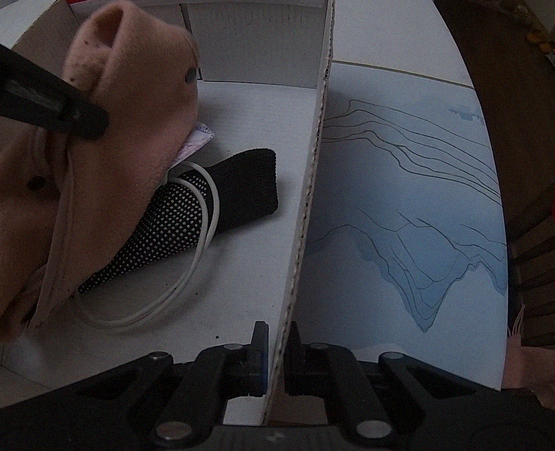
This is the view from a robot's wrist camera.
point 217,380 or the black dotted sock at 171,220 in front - Point 217,380.
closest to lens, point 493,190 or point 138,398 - Point 138,398.
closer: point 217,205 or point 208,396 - Point 208,396.
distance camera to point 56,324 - 17 cm.
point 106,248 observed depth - 16 cm.
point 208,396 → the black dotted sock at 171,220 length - 13 cm.
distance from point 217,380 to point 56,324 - 15 cm.
